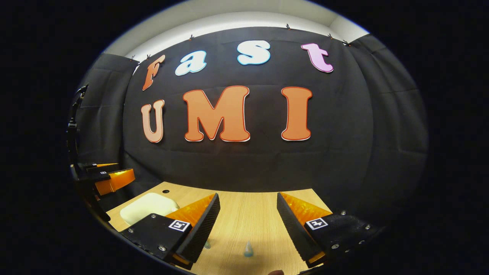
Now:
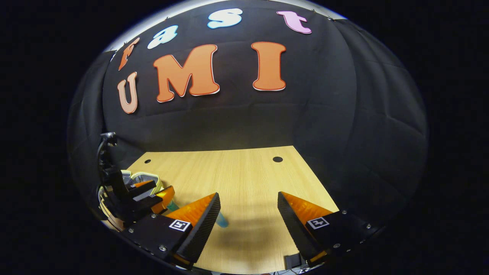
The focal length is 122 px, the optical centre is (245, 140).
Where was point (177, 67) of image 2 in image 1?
[208, 107]
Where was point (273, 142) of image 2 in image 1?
[294, 186]
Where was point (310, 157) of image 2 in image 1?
[327, 198]
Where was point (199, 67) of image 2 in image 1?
[231, 111]
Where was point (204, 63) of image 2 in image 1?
[237, 107]
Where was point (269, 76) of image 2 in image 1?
[297, 126]
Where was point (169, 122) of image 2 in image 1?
[194, 161]
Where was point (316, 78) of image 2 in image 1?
[338, 124]
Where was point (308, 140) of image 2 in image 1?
[327, 183]
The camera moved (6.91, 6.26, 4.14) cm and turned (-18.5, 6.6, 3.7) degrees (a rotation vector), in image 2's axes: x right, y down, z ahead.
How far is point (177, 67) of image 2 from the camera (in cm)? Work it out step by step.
Match in image 1: (208, 107)
Lens distortion: too large to triangulate
Estimated depth: about 44.4 cm
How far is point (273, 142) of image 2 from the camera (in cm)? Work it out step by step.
Match in image 1: (294, 186)
Lens distortion: too large to triangulate
Estimated depth: about 73.0 cm
